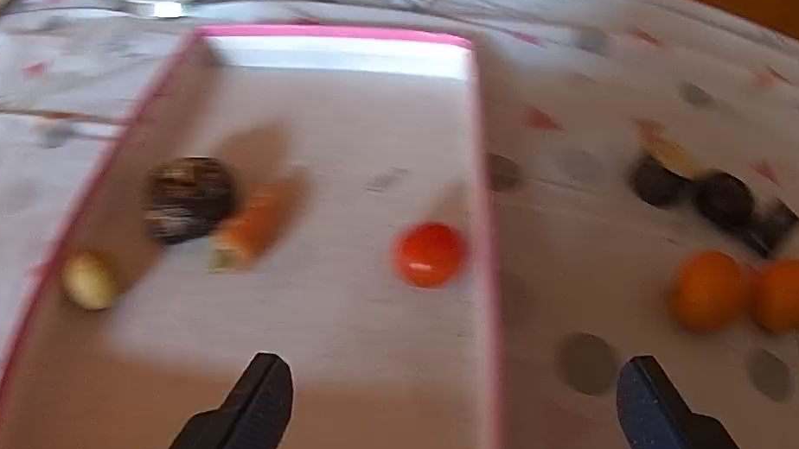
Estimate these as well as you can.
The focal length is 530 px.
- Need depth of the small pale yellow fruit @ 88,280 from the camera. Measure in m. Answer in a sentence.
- The small pale yellow fruit @ 88,280 sits 0.182 m from the camera.
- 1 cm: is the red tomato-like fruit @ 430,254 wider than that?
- Yes.
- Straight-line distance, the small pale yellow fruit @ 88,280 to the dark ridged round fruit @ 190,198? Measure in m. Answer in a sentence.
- The vector from the small pale yellow fruit @ 88,280 to the dark ridged round fruit @ 190,198 has a length of 0.060 m.
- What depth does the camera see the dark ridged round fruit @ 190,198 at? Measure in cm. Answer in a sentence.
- The depth of the dark ridged round fruit @ 190,198 is 21.7 cm.
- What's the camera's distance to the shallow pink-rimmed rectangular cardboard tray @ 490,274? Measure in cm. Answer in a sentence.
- The camera is separated from the shallow pink-rimmed rectangular cardboard tray @ 490,274 by 20.3 cm.
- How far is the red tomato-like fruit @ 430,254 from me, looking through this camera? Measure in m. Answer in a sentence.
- From the viewpoint of this photo, the red tomato-like fruit @ 430,254 is 0.216 m away.
